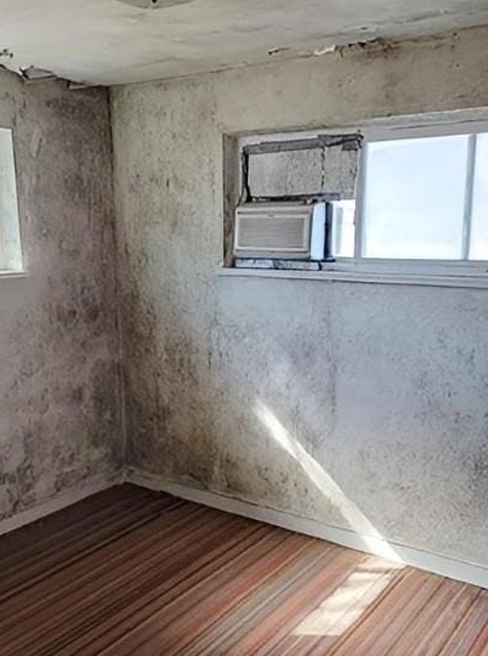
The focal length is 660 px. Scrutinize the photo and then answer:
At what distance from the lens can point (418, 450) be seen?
293 cm

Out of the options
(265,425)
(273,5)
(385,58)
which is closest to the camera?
(273,5)

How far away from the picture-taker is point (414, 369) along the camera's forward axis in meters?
2.89

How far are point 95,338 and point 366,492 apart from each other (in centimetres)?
170

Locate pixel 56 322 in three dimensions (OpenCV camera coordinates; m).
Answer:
(-1.00, -0.03, 3.48)

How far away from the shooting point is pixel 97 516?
3489 millimetres

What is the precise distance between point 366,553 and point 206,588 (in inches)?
31.6

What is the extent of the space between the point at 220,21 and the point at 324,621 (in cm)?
229

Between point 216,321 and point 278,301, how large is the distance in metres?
0.39

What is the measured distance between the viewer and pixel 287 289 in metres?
3.22

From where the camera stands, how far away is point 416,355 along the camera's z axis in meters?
2.87

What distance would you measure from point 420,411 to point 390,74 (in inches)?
56.0

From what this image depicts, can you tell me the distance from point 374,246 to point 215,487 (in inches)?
62.0

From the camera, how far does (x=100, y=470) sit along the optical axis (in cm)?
383

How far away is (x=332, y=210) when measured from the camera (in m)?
3.12

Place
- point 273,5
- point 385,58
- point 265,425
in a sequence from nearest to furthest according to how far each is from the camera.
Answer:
point 273,5 → point 385,58 → point 265,425

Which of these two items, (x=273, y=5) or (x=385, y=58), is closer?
(x=273, y=5)

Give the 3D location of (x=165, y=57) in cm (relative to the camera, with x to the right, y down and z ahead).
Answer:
(-35, -119, 296)

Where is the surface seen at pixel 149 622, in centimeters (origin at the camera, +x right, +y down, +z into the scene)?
(-37, 116, 254)

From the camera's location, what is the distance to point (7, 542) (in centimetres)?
319

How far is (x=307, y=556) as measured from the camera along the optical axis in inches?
121

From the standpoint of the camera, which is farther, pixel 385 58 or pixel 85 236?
pixel 85 236

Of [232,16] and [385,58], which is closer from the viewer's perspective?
[232,16]
